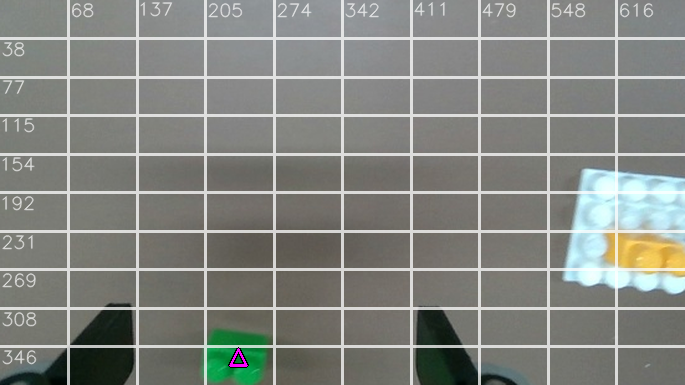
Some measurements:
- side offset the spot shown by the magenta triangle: left: 0.062 m
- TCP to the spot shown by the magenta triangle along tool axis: 0.317 m
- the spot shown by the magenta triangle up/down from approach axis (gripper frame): down: 0.197 m
